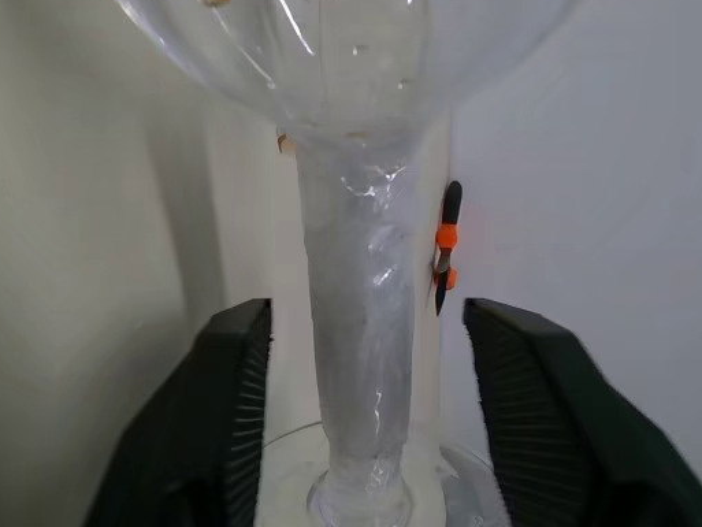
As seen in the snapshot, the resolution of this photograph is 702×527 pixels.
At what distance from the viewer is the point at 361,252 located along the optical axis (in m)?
0.086

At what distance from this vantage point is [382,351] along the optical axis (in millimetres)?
92

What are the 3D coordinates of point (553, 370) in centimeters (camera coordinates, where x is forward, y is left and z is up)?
(7.9, -2.9, -1.5)

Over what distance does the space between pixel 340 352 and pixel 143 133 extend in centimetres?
6.0

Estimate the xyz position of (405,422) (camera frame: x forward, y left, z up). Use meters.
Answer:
(0.103, -0.010, -0.030)

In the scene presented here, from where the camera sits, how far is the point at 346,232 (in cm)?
8.5

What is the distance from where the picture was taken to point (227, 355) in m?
0.086

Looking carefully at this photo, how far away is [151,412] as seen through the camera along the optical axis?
6.8cm

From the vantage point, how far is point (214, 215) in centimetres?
13.5

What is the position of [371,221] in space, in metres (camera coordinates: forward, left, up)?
(0.084, -0.003, 0.007)

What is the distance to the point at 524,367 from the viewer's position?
8.6cm

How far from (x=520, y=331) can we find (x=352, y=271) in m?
0.029

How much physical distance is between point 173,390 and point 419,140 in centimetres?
5.3

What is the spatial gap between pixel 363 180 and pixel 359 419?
0.046 metres

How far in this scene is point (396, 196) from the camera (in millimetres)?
85

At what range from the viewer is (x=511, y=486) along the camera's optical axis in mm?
89
